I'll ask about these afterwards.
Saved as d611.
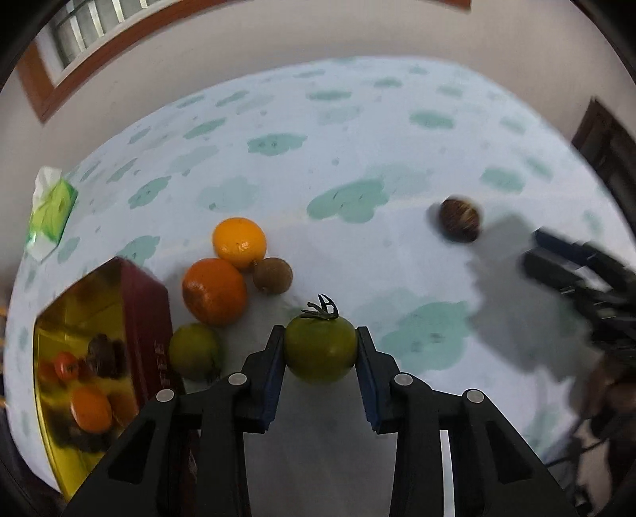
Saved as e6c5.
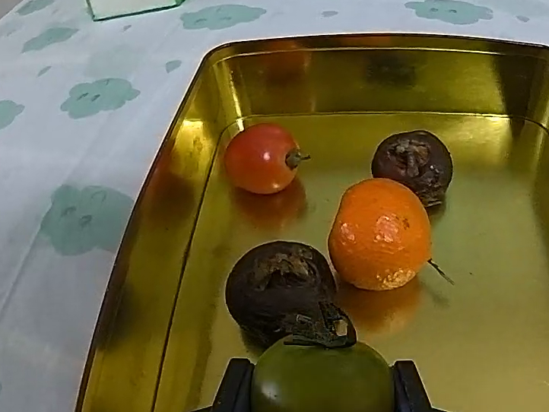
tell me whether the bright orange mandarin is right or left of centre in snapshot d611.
left
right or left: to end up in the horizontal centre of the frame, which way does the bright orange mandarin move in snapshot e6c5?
left
